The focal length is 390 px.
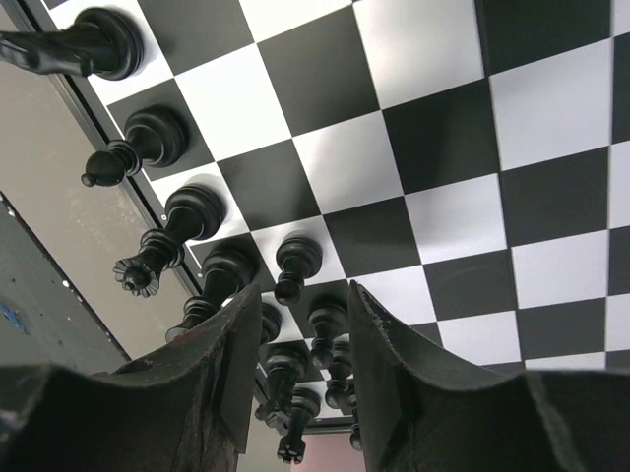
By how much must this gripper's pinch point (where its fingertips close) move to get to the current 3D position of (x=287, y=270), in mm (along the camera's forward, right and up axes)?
(15, -8, 7)

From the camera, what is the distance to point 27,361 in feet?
0.97

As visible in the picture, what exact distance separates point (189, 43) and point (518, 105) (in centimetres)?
11.8

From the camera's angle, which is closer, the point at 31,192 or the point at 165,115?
the point at 165,115

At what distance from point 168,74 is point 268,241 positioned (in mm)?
79

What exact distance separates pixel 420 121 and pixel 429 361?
0.303 feet

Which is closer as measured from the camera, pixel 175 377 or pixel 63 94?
pixel 175 377

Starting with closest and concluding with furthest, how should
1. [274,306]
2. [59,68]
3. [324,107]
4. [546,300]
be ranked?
[59,68], [324,107], [546,300], [274,306]

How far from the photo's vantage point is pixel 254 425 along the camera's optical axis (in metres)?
0.30

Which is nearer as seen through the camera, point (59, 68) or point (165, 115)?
point (59, 68)

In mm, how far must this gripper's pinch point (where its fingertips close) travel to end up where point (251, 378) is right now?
41

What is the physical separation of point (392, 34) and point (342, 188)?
2.30 inches

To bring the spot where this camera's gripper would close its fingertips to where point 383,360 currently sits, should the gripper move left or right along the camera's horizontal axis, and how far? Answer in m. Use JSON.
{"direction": "right", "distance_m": 0.018}

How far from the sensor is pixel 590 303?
16.9cm

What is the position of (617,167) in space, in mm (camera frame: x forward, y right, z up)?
(137, 109, 26)

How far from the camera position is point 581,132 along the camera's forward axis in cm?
13.2

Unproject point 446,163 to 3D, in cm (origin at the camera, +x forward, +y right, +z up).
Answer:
(14.6, 5.0, 2.9)

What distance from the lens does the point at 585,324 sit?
0.576 ft

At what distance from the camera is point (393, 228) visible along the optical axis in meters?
0.16

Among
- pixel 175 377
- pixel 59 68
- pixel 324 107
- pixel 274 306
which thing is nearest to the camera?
pixel 175 377

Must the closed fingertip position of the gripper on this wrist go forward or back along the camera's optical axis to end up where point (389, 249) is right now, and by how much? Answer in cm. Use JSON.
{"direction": "forward", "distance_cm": 2.1}

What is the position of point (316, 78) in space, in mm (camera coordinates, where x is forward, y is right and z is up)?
(137, 1, 57)

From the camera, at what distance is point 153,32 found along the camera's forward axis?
0.14 metres

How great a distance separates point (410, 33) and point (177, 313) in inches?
8.10

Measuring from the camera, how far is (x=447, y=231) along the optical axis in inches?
6.34

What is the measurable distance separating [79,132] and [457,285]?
0.640 feet

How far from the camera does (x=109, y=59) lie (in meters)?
0.13
